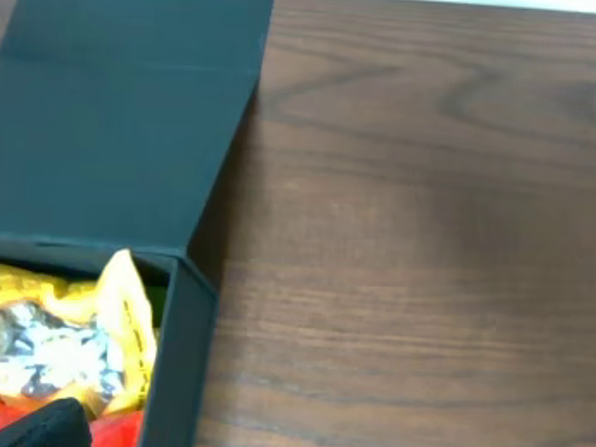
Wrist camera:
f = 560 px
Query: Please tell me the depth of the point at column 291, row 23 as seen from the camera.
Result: ~0.435 m.
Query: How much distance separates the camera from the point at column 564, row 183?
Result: ~0.368 m.
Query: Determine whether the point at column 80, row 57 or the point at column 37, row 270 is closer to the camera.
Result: The point at column 37, row 270.
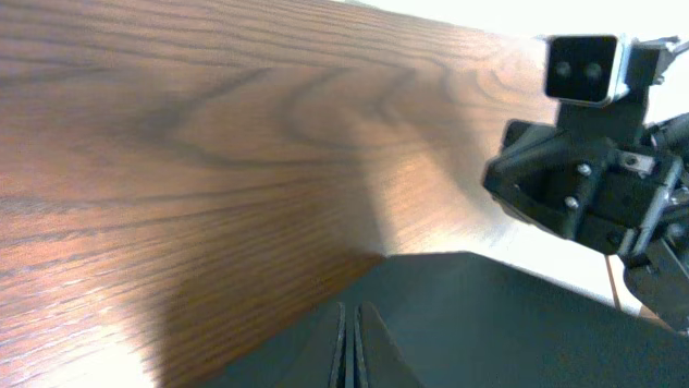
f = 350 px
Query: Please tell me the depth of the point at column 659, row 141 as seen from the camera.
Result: ~0.229 m.
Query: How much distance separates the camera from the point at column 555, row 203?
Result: ~0.215 m.
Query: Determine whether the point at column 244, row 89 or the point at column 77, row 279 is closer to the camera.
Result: The point at column 77, row 279.
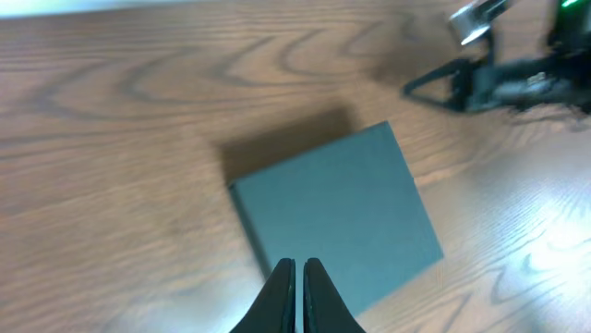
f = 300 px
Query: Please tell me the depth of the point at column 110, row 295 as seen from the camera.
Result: ~0.317 m.
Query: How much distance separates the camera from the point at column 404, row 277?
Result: ~0.342 m.
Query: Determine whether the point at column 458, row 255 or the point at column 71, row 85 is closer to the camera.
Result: The point at column 71, row 85.
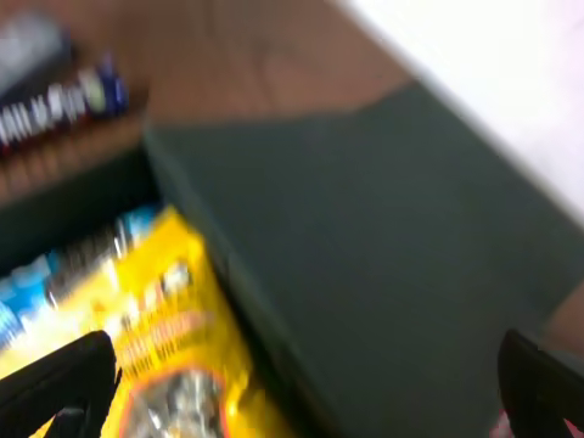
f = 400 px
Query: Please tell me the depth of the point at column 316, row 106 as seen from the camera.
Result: ~0.319 m.
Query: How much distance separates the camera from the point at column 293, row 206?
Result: ~0.205 m.
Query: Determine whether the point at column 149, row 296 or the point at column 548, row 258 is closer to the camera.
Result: The point at column 149, row 296.
